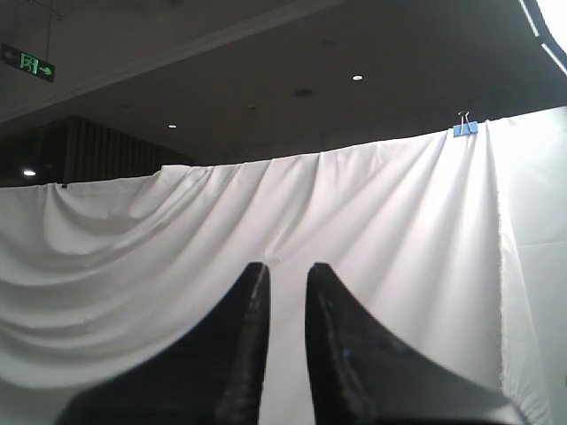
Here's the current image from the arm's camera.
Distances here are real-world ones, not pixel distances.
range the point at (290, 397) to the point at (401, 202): 18.4 inches
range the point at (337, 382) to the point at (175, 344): 1.1 inches
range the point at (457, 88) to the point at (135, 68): 87.5 inches
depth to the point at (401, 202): 36.3 inches
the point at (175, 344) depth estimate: 2.9 inches
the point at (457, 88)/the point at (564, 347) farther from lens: the point at (457, 88)
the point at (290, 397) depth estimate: 35.8 inches
